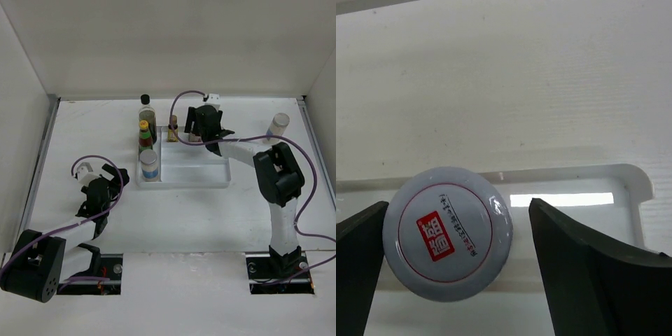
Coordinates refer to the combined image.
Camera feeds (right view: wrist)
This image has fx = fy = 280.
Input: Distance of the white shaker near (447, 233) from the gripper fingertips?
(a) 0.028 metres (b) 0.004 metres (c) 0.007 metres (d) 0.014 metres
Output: a
